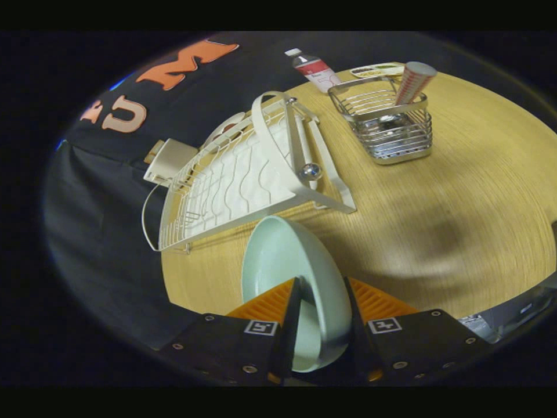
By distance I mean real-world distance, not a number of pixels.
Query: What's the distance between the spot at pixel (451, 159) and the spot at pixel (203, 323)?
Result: 26.1cm.
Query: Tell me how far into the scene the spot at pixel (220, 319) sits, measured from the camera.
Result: 7.7cm.
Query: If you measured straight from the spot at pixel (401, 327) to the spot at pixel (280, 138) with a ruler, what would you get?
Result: 34.7cm.
